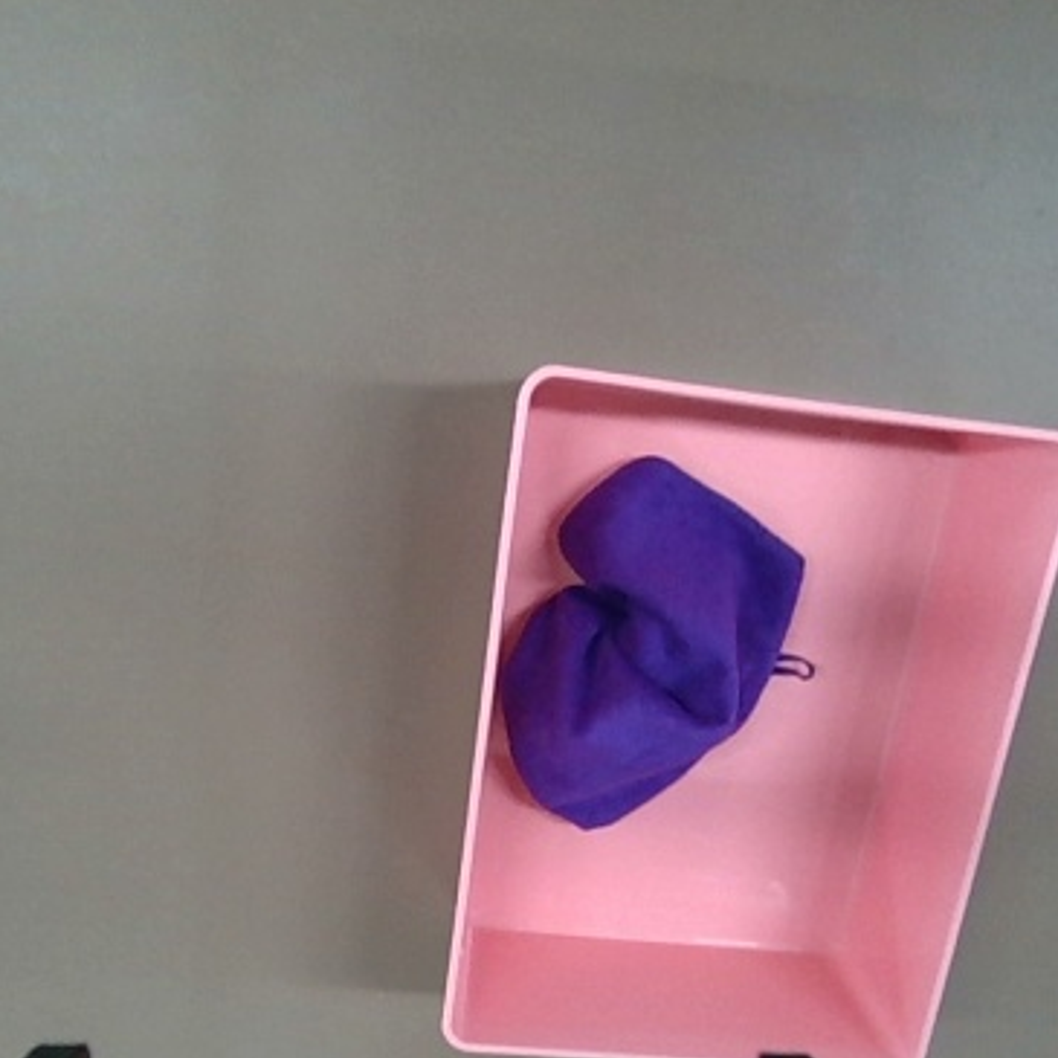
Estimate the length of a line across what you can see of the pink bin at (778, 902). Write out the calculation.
True size ~ 25.4 cm
Edges: (482, 704), (1000, 770)
Apparent size = sqrt((1000 - 482)**2 + (770 - 704)**2) = 522 px
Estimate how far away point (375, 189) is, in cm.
51.6
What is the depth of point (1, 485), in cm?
54.3
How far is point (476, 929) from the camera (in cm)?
62.8
